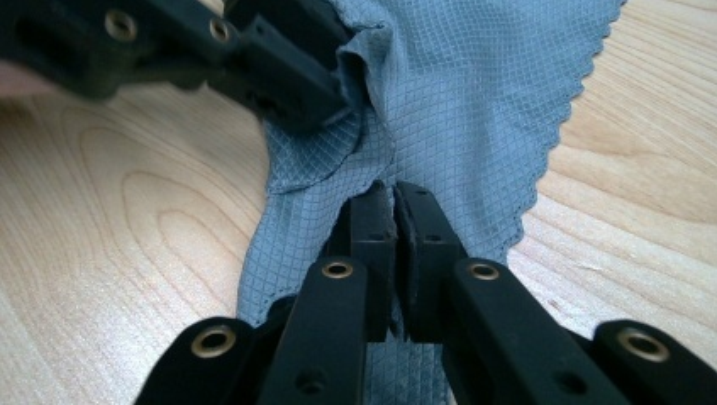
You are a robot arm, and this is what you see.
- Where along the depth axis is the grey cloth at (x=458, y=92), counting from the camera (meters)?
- Estimated at 0.124 meters.
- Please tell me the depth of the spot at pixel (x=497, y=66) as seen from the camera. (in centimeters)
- The spot at pixel (x=497, y=66) sits about 13.8 centimeters away.
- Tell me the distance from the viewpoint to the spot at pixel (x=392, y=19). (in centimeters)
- Close to 14.7 centimeters.
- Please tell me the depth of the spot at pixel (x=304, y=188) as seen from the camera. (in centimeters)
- The camera is 11.0 centimeters from the spot at pixel (x=304, y=188).
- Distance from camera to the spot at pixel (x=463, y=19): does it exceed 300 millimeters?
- Nope.
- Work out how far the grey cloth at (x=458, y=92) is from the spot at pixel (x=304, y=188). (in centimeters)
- Around 6.2 centimeters.
